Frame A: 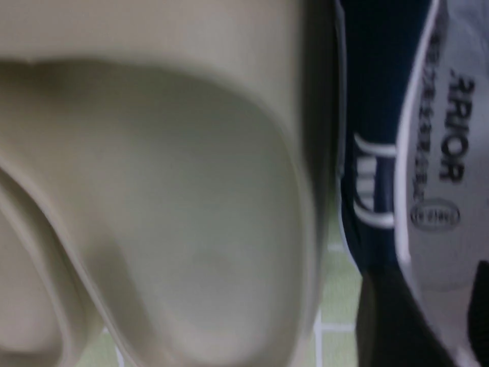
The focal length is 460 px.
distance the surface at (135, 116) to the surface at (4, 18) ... 7.1 centimetres.
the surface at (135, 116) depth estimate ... 16.1 centimetres.
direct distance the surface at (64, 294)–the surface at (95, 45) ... 11.3 centimetres.
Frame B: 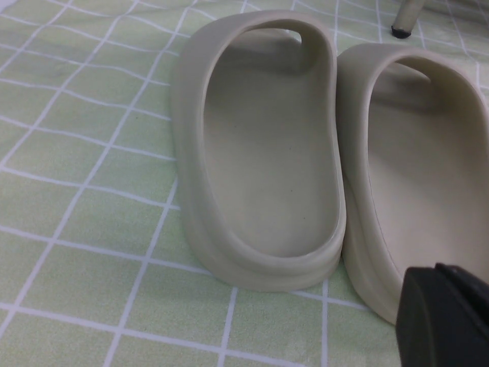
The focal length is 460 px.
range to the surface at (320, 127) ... 28.6 centimetres.
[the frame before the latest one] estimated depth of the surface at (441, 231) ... 15.9 centimetres.
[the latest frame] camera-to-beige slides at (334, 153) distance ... 26.5 centimetres.
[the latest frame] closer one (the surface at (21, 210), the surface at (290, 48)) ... The surface at (21, 210).
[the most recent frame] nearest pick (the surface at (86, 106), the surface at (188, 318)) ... The surface at (188, 318).
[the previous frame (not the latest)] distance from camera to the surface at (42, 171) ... 13.9 centimetres.
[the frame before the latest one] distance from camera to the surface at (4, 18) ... 9.1 centimetres.
